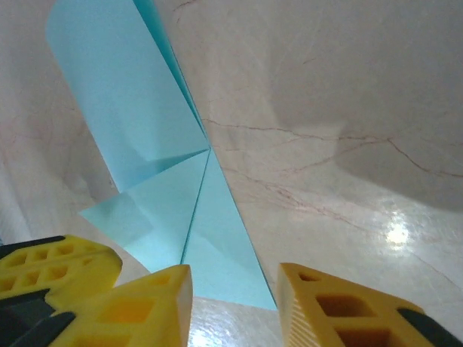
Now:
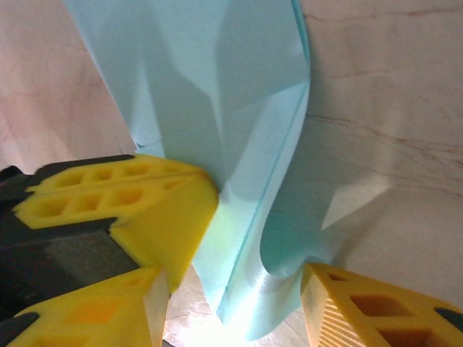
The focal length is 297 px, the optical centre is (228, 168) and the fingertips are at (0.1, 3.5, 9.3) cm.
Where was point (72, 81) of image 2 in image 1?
[71, 131]
